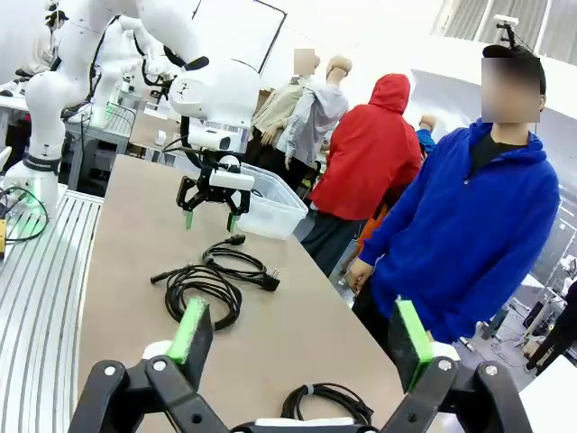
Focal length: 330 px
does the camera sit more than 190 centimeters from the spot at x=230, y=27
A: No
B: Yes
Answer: B: Yes
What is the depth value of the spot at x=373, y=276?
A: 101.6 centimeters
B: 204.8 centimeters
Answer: A: 101.6 centimeters
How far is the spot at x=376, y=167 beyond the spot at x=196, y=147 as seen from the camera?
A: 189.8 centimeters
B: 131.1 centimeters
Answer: B: 131.1 centimeters
